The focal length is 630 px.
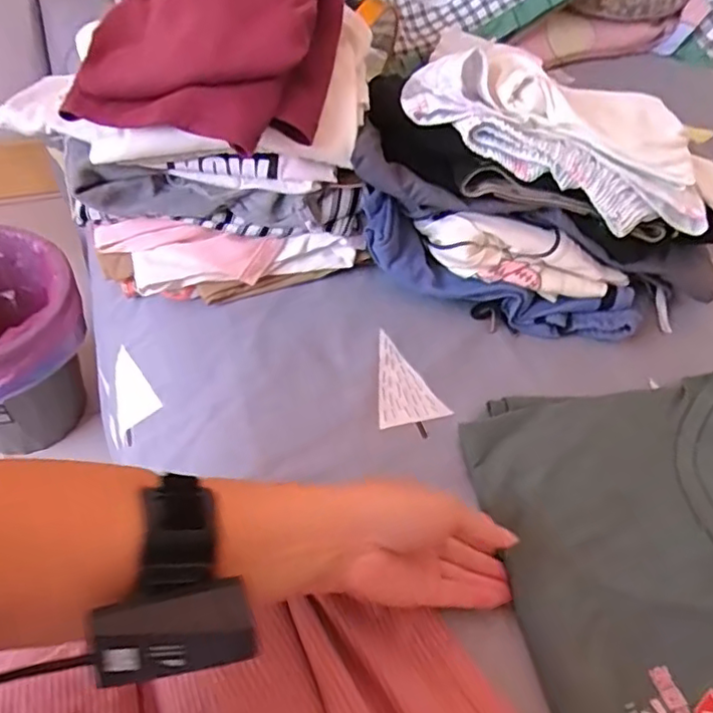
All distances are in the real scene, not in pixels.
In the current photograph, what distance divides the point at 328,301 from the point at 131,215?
186mm

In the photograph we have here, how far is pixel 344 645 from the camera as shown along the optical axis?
356mm

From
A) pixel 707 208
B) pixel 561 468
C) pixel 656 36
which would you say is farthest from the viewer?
pixel 656 36

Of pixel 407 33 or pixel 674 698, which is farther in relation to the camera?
pixel 407 33

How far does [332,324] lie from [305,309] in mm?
29

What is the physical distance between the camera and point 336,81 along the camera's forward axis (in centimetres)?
50.7

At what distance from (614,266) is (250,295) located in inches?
12.74

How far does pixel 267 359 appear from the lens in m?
0.521

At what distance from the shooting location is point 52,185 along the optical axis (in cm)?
126.3

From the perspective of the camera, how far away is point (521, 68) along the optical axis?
1.622 feet

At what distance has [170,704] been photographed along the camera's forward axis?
377mm

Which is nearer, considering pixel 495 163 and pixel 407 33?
pixel 495 163

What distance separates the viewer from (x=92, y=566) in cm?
27.7

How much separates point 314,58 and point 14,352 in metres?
0.520

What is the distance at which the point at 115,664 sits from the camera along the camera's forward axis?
0.254m

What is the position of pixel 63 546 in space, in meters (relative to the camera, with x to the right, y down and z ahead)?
(-0.132, 0.086, 0.272)

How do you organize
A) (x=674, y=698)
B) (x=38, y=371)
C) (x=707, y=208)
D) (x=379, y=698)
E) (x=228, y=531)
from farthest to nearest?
(x=38, y=371), (x=707, y=208), (x=674, y=698), (x=379, y=698), (x=228, y=531)

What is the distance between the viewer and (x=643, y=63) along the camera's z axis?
892 mm

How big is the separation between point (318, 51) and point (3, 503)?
0.396 meters

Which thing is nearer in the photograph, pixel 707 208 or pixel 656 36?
pixel 707 208

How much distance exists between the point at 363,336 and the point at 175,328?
167 millimetres

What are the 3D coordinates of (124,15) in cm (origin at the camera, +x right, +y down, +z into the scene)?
(-18.2, -26.6, 48.6)

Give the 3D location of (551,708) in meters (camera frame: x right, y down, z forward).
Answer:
(0.117, 0.213, 0.379)
